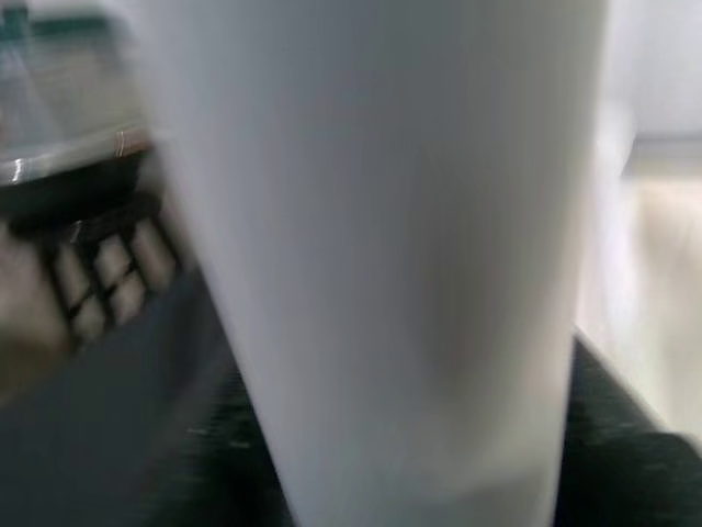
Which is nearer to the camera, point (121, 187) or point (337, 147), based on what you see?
point (337, 147)

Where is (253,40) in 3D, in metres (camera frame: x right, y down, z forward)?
(-0.010, -0.023, 0.046)

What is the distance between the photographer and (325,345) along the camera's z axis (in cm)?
5.9

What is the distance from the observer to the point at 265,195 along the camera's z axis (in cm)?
5.2

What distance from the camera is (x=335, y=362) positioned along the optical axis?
0.197ft

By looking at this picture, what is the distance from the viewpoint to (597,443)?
0.203 ft

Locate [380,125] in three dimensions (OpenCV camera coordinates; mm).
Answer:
(3, -14, 47)

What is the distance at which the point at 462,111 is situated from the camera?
0.047m

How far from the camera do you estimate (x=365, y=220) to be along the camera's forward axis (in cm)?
5.1

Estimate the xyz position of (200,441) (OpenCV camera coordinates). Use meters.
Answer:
(-0.021, 0.025, 0.061)

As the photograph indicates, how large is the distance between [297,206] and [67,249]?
0.980 metres

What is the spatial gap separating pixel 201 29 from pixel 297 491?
0.062m

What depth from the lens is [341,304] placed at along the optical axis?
0.184ft

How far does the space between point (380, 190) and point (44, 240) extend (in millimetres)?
1022

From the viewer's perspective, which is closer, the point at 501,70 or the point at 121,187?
the point at 501,70

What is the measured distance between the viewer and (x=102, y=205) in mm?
820

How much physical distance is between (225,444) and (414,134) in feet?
0.157

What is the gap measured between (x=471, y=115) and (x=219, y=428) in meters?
0.052

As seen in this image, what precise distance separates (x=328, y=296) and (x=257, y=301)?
11 millimetres

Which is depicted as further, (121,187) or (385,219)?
(121,187)

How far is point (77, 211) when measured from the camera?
81.2cm
